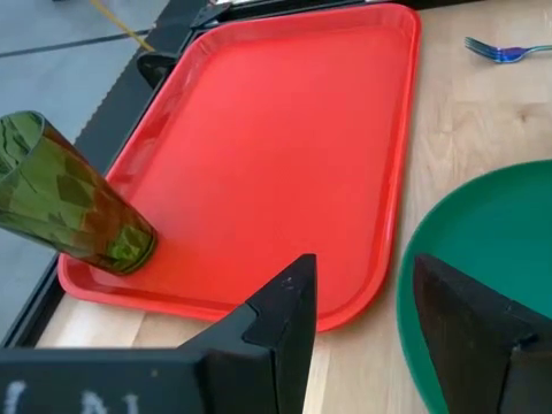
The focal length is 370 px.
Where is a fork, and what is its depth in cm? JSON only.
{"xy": [505, 55], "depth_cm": 41.4}
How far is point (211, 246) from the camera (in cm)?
37.8
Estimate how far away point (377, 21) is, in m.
0.506
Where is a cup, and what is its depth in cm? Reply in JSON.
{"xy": [35, 190], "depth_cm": 27.3}
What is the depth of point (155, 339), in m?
0.336
